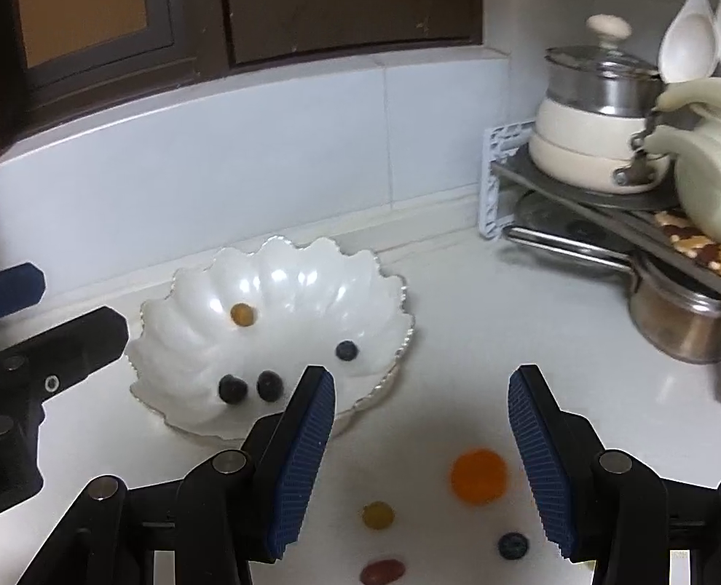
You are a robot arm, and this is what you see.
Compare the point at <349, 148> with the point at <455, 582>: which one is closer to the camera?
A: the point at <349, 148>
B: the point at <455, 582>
B
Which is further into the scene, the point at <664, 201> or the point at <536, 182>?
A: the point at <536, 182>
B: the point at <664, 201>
A
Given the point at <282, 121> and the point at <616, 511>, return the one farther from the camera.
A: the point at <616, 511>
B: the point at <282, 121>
B
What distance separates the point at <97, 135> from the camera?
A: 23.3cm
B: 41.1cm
B
